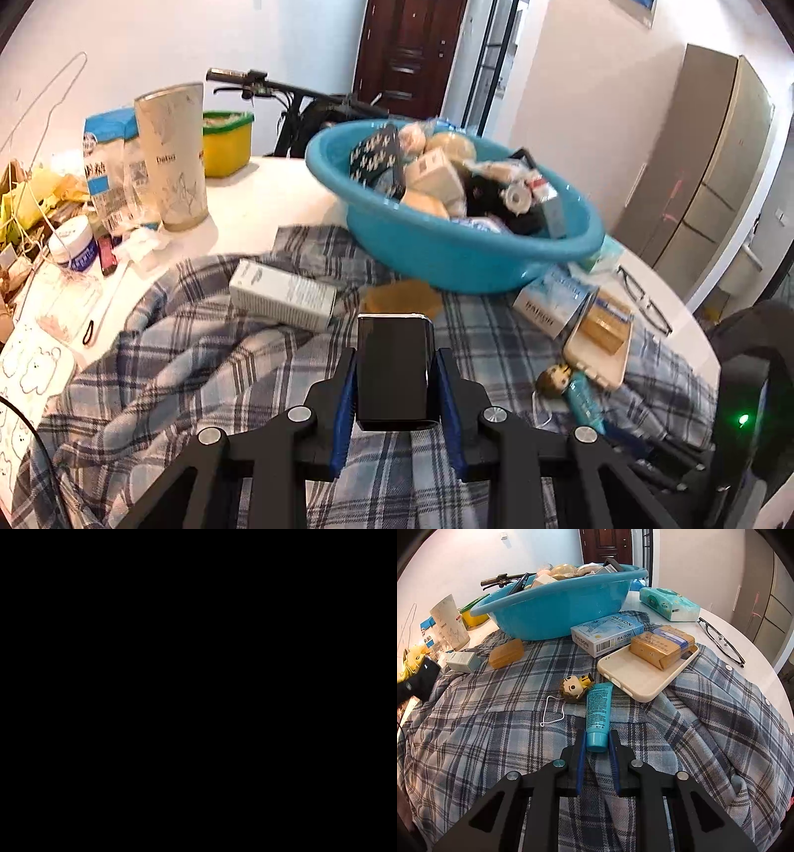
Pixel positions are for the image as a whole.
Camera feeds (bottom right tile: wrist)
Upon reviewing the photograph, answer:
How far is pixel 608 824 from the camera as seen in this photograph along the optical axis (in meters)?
0.09

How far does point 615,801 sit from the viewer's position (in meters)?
0.09

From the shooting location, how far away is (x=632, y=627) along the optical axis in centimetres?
18.6

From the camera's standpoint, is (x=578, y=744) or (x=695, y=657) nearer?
(x=578, y=744)

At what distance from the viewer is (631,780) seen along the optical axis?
0.221ft

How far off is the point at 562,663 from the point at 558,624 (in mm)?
57

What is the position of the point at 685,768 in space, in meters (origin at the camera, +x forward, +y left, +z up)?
(0.104, -0.078, -0.064)

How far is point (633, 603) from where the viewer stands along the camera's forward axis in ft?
1.03

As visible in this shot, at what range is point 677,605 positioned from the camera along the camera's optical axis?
225mm

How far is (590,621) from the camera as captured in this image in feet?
0.66

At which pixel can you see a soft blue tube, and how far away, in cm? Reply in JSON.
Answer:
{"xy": [598, 714], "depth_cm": 12.5}

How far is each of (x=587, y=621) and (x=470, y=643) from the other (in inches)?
14.17

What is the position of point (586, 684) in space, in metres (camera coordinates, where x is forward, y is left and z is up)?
(0.150, 0.009, 0.011)

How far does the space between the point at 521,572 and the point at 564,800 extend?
1.67 metres

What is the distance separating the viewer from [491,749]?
12.8cm

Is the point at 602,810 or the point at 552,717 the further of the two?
the point at 552,717

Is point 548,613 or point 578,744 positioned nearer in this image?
point 578,744

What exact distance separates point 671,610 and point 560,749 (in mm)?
293
